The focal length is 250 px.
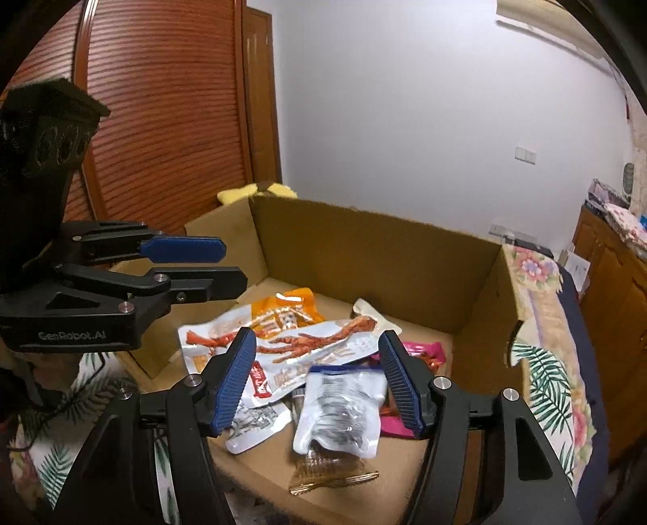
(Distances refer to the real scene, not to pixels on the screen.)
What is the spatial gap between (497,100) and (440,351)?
1781mm

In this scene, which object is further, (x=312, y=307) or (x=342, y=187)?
(x=342, y=187)

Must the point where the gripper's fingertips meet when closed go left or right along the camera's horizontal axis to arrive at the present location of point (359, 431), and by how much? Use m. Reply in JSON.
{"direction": "right", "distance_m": 0.028}

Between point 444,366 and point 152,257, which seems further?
point 444,366

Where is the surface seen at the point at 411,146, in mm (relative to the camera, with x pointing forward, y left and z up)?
(1516, -663, 853)

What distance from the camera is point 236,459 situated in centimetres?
15.1

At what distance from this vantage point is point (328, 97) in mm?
1551

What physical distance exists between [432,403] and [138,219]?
0.883 meters

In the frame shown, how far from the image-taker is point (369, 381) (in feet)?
0.600

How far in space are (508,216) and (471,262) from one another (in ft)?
5.877

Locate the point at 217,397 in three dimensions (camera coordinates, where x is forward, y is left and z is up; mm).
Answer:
(69, 32, -42)

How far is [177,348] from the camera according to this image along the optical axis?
0.791 ft

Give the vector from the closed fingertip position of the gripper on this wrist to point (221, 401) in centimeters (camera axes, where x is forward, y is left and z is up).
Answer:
(-6.0, 3.3, -0.8)

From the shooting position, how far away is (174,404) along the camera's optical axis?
0.195 feet

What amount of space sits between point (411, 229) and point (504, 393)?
0.608ft

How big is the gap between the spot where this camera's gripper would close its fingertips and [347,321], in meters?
0.149

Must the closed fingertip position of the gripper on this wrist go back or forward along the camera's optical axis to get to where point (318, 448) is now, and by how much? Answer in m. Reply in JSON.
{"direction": "forward", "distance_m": 0.024}

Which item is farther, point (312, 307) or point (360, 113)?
point (360, 113)

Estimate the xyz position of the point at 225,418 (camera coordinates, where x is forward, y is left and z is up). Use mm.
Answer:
(69, 31, -51)

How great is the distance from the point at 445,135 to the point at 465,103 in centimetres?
29.5

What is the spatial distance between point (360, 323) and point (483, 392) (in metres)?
0.152

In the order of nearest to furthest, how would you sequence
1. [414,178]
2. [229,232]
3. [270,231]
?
[229,232] < [270,231] < [414,178]

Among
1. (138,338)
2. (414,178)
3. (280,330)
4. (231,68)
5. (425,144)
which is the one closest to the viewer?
(138,338)

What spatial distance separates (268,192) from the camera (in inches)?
40.31

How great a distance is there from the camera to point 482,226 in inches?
61.50

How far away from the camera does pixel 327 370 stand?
202 mm

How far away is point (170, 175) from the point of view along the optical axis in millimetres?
723
